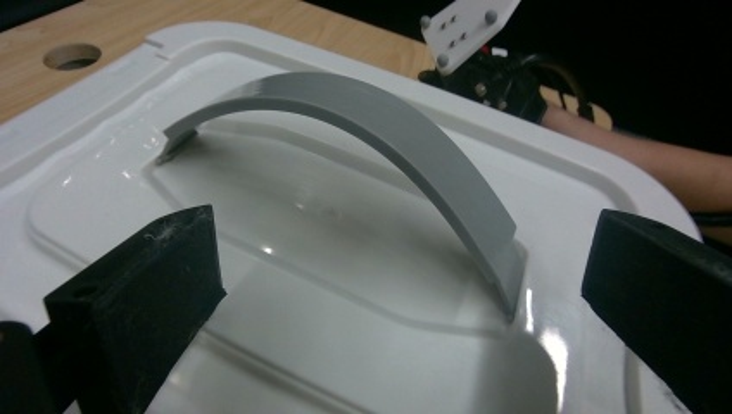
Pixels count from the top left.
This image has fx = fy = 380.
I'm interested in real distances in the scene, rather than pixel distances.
**I want to know how far the point at column 503, row 59 is from the point at column 575, row 116.**
around 99 mm

**What's the depth of the point at column 701, row 190 in this frame?**
around 284 mm

**How far away does the point at column 527, row 92 sit from the point where this was shot?**
around 230 mm

